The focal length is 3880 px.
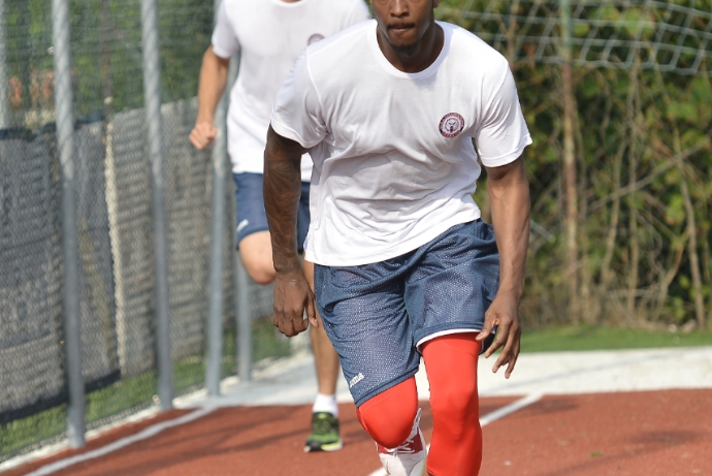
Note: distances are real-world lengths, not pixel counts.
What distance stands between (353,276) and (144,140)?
914cm

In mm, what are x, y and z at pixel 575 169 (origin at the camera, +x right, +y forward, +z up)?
(1529, 27073, 475)

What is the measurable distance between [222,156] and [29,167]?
3.45m

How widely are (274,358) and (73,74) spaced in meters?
4.97

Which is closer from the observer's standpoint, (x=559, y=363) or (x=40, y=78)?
(x=40, y=78)

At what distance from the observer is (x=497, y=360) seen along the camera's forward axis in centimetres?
1146

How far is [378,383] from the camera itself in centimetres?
1199

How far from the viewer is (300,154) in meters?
11.9

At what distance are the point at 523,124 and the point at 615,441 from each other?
645 cm

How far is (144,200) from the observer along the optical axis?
2122cm

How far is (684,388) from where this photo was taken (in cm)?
2047

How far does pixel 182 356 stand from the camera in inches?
872

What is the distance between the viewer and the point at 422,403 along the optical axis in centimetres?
2035

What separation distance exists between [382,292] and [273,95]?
5.89m

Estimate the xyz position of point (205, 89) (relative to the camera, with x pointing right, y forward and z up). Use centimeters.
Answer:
(-70, 1802, 69)

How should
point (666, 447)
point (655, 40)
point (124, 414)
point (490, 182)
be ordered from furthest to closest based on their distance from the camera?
1. point (655, 40)
2. point (124, 414)
3. point (666, 447)
4. point (490, 182)

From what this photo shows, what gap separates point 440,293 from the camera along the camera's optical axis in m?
11.8

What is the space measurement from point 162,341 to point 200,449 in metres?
2.40

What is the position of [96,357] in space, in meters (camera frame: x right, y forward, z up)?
(-1.34, 20.01, -0.62)

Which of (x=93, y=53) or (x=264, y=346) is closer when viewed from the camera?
(x=93, y=53)

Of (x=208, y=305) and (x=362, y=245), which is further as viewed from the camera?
(x=208, y=305)

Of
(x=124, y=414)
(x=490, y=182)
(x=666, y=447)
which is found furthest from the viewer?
(x=124, y=414)

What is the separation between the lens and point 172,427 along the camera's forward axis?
2016 centimetres
